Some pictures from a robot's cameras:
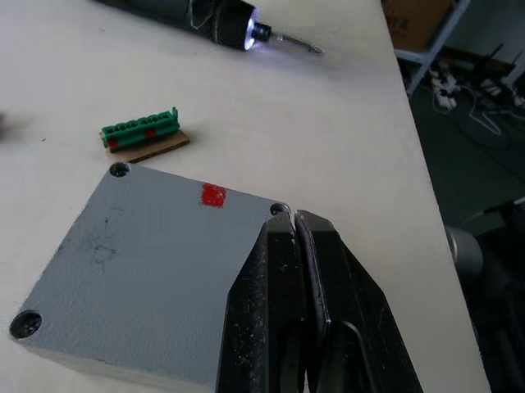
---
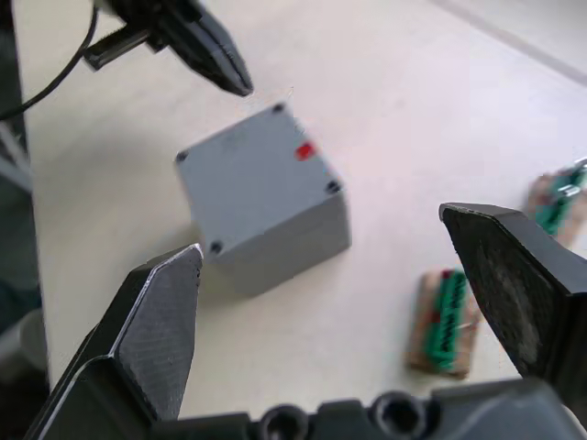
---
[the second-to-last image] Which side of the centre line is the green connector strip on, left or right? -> left
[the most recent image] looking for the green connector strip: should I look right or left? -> right
